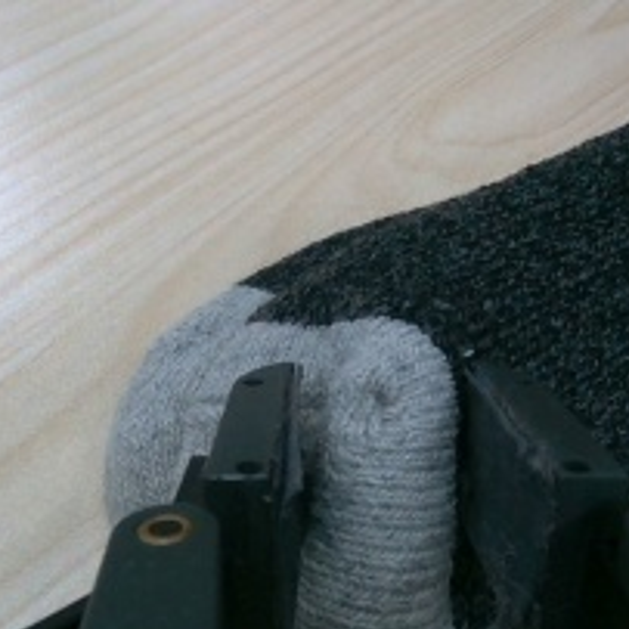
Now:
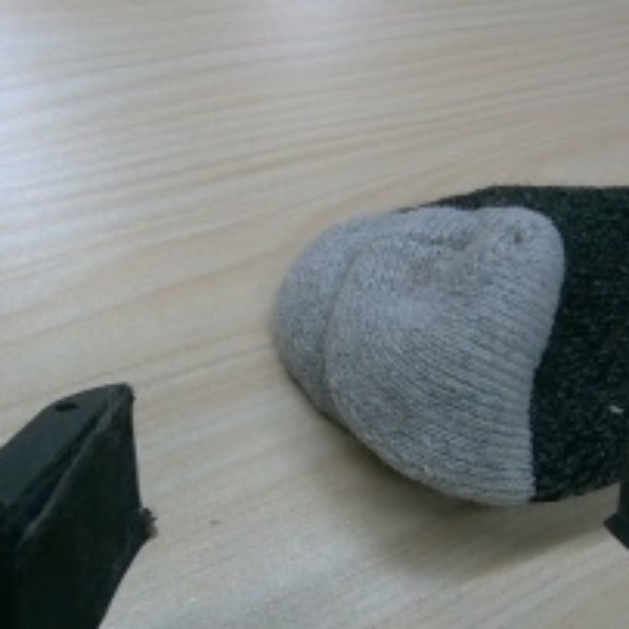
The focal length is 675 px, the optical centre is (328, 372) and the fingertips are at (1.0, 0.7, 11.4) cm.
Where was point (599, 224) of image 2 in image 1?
[511, 261]
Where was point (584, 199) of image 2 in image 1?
[482, 226]
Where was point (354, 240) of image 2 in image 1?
[181, 381]
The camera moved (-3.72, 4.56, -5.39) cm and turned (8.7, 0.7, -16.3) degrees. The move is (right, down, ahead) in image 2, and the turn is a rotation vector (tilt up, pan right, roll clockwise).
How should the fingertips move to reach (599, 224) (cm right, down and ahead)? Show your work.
Same point in image 1: (511, 261)
Lens distortion: small
Corrected for the turn = (511, 261) rotated by (-8.7, -0.7, 16.3) degrees = (510, 417)
Disparity in y = 417 − 224 = 193 px
Pixels from centre = 417 − 372 = 45 px
Depth = (focal length × move down − pixels from centre × move ahead) ÷ disparity = (675 × 4.56 − 45 × (-5.39)) ÷ 193 = (3078 − (-242.55)) ÷ 193 = 3320.55 ÷ 193 = 17.2 cm
Right of the camera = (x − centre x) × depth ÷ focal length = (599 − 328) × 17.2 ÷ 675 = 6.9 cm
Down from the camera = (y − centre y) × depth ÷ focal length = (224 − 372) × 17.2 ÷ 675 = -3.8 cm
From the fingertips = (right, down, depth) − fingertips = (6.9, -3.8, 17.2) − (1.0, 0.7, 11.4) = (5.9, -4.5, 5.8) cm
Would the fingertips close on that exact spot? no
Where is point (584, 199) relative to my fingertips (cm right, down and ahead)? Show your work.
Same point in image 1: (482, 226)
Lens distortion: small
Corrected for the turn = (482, 226) rotated by (-8.7, -0.7, 16.3) degrees = (491, 376)
Disparity in y = 376 − 199 = 177 px
Pixels from centre = 376 − 372 = 4 px
Depth = (focal length × move down − pixels from centre × move ahead) ÷ disparity = (675 × 4.56 − 4 × (-5.39)) ÷ 177 = (3078 − (-21.56)) ÷ 177 = 3099.56 ÷ 177 = 17.5 cm
Right of the camera = (x − centre x) × depth ÷ focal length = (584 − 328) × 17.5 ÷ 675 = 6.6 cm
Down from the camera = (y − centre y) × depth ÷ focal length = (199 − 372) × 17.5 ÷ 675 = -4.5 cm
From the fingertips = (right, down, depth) − fingertips = (6.6, -4.5, 17.5) − (1.0, 0.7, 11.4) = (5.6, -5.2, 6.1) cm
Would the fingertips close on that exact spot? no
